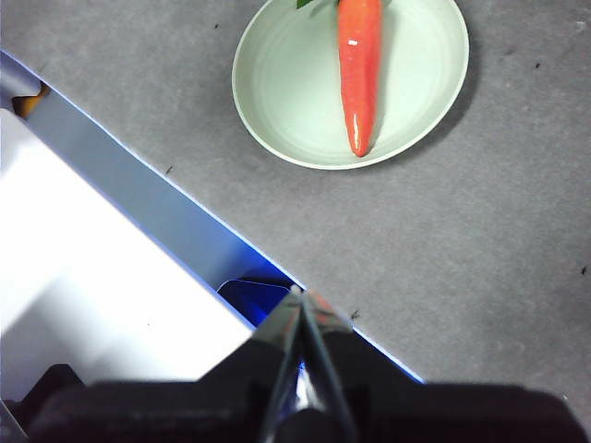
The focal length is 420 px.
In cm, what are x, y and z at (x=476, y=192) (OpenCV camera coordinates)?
(13.3, -2.1, 32.0)

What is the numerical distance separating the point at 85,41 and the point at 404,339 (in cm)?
45.7

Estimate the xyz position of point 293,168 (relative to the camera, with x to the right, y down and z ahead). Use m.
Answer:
(-0.009, -0.046, 0.366)

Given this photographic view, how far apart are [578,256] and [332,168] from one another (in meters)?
0.186

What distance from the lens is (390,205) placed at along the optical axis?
33.5 centimetres

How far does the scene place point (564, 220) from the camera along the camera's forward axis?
0.299m

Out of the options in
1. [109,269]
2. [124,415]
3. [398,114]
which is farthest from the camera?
[109,269]

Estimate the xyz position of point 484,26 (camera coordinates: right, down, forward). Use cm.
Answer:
(15.4, -16.5, 35.5)

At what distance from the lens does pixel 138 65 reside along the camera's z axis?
43.8 centimetres

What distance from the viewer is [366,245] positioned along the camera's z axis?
0.332 meters

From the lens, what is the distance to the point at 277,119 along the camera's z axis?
0.379m

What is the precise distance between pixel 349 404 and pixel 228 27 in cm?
42.8

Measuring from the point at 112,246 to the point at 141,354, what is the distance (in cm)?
10.4

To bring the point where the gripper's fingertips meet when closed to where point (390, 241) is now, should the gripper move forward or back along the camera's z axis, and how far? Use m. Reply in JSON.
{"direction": "forward", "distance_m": 0.194}

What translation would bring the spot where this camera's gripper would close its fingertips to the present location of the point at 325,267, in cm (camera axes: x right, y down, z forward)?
(1.8, 1.2, 20.2)

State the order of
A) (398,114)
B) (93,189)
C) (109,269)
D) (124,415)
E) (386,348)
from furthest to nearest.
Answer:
(93,189) > (109,269) > (398,114) > (386,348) > (124,415)

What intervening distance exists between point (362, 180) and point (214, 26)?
232mm

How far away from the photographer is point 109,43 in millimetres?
457

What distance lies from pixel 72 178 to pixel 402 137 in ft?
1.072

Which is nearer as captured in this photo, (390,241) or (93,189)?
(390,241)

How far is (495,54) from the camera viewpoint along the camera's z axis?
1.133ft

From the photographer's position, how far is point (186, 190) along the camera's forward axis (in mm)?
384

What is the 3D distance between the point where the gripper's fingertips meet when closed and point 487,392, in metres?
0.081

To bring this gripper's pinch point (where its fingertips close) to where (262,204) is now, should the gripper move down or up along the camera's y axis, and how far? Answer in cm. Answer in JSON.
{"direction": "up", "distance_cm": 4.0}

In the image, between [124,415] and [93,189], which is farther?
[93,189]

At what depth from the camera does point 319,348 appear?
94 millimetres

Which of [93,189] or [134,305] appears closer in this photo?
[134,305]
